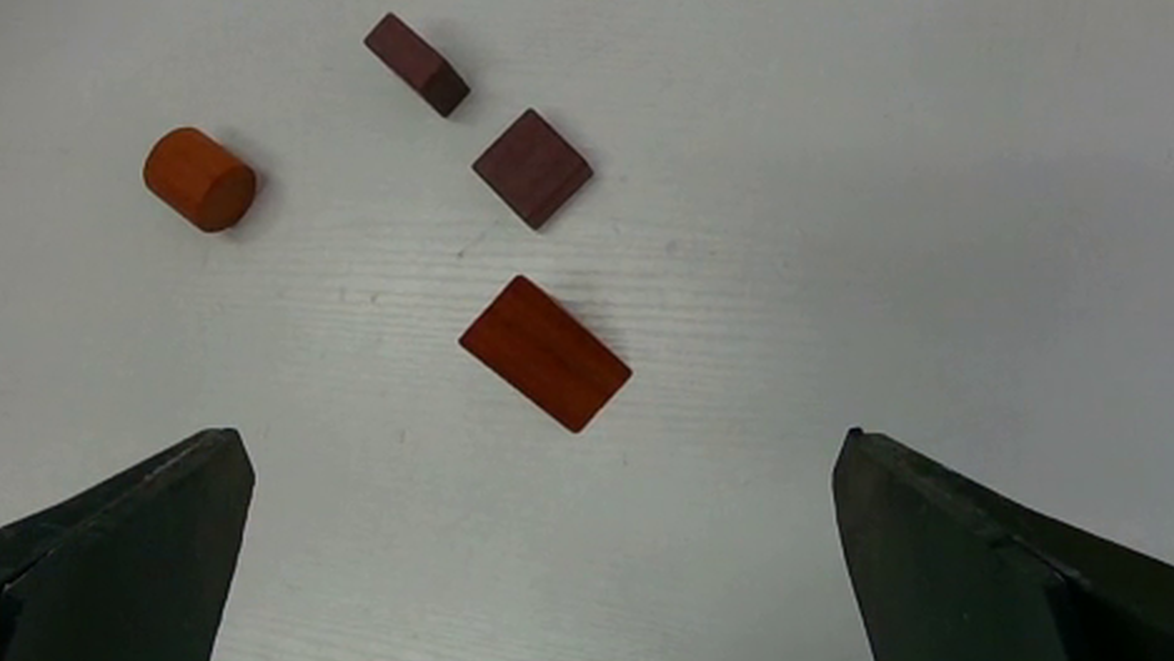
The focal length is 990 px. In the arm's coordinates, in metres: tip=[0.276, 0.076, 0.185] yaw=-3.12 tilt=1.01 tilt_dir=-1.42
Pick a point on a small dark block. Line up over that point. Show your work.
Small dark block: pixel (416, 61)
Spot straight below the gripper: (655, 452)
Gap right in the picture ≈ -0.074 m
Gap up in the picture ≈ 0.131 m
Picture right, in the arm's axes = (cos(yaw), sin(yaw)) = (cos(-3.12), sin(-3.12)) = (-1.000, -0.022)
Picture up, in the arm's axes = (-sin(yaw), cos(yaw)) = (0.022, -1.000)
Move = gap right × picture right + gap up × picture up = -0.074 × (-1.000, -0.022) + 0.131 × (0.022, -1.000) = (0.077, -0.129) m
Goal = tip + move = (0.276, 0.076) + (0.077, -0.129) = (0.353, -0.053) m
Length of the move = √(0.077² + (-0.129)²) = 0.150 m
Lined up before moving (within 0.02 m)? 0.150 ≥ 0.02, so no
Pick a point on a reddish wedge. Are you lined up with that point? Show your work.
Reddish wedge: pixel (544, 354)
Spot straight below the gripper: (655, 452)
Gap right in the picture ≈ -0.032 m
Gap up in the picture ≈ 0.031 m
Picture right, in the arm's axes = (cos(yaw), sin(yaw)) = (cos(-3.12), sin(-3.12)) = (-1.000, -0.022)
Picture up, in the arm's axes = (-sin(yaw), cos(yaw)) = (0.022, -1.000)
Move = gap right × picture right + gap up × picture up = -0.032 × (-1.000, -0.022) + 0.031 × (0.022, -1.000) = (0.033, -0.030) m
Goal = tip + move = (0.276, 0.076) + (0.033, -0.030) = (0.309, 0.046) m
Length of the move = √(0.033² + (-0.030)²) = 0.045 m
Lined up (within 0.02 m)? 0.045 ≥ 0.02, so no
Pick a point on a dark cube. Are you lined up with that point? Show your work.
Dark cube: pixel (531, 169)
Spot straight below the gripper: (655, 452)
Gap right in the picture ≈ -0.038 m
Gap up in the picture ≈ 0.095 m
Picture right, in the arm's axes = (cos(yaw), sin(yaw)) = (cos(-3.12), sin(-3.12)) = (-1.000, -0.022)
Picture up, in the arm's axes = (-sin(yaw), cos(yaw)) = (0.022, -1.000)
Move = gap right × picture right + gap up × picture up = -0.038 × (-1.000, -0.022) + 0.095 × (0.022, -1.000) = (0.040, -0.094) m
Goal = tip + move = (0.276, 0.076) + (0.040, -0.094) = (0.316, -0.018) m
Length of the move = √(0.040² + (-0.094)²) = 0.102 m
Lined up (within 0.02 m)? 0.102 ≥ 0.02, so no
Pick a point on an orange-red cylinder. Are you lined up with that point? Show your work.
Orange-red cylinder: pixel (199, 179)
Spot straight below the gripper: (655, 452)
Gap right in the picture ≈ -0.155 m
Gap up in the picture ≈ 0.095 m
Picture right, in the arm's axes = (cos(yaw), sin(yaw)) = (cos(-3.12), sin(-3.12)) = (-1.000, -0.022)
Picture up, in the arm's axes = (-sin(yaw), cos(yaw)) = (0.022, -1.000)
Move = gap right × picture right + gap up × picture up = -0.155 × (-1.000, -0.022) + 0.095 × (0.022, -1.000) = (0.157, -0.092) m
Goal = tip + move = (0.276, 0.076) + (0.157, -0.092) = (0.433, -0.016) m
Length of the move = √(0.157² + (-0.092)²) = 0.182 m
Lined up (within 0.02 m)? 0.182 ≥ 0.02, so no
